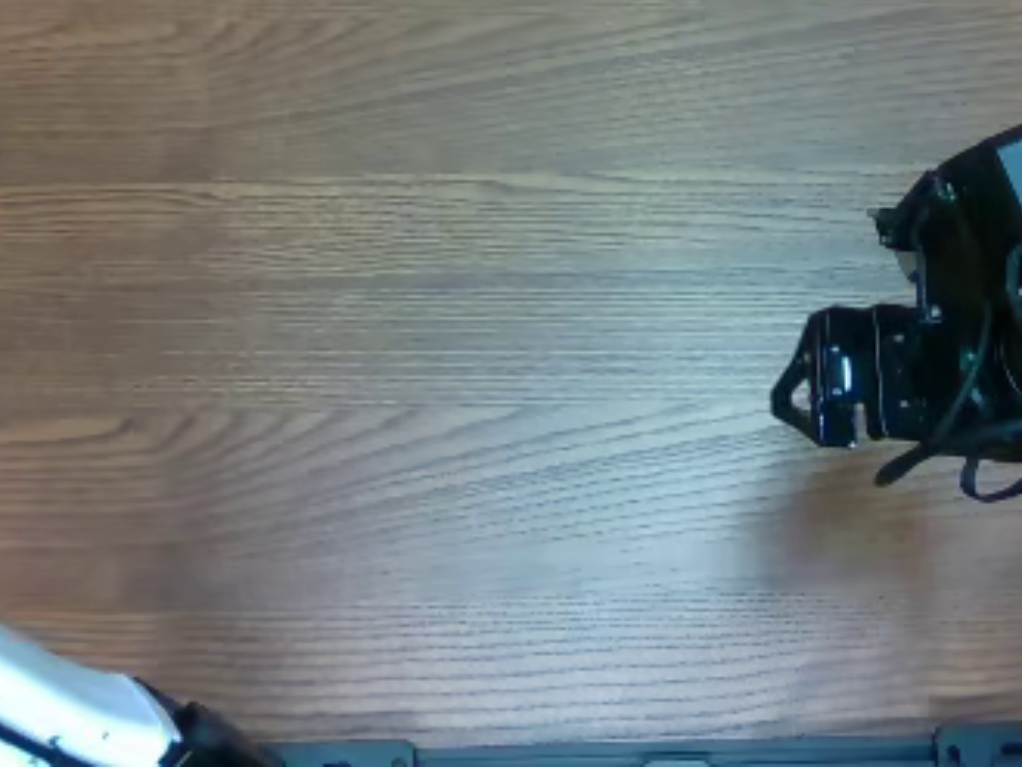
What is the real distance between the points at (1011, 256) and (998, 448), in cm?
13.1
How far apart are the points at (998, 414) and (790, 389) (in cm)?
11.9
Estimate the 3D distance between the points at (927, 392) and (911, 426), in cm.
1.8
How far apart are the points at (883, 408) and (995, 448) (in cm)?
7.3
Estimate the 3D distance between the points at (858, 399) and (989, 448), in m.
0.071
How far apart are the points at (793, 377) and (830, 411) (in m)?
0.049
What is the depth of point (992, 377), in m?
0.634
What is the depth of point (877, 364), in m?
0.663
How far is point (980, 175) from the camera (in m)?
0.608
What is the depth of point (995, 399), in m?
0.634
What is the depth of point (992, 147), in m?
0.595
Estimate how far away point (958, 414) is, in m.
0.657
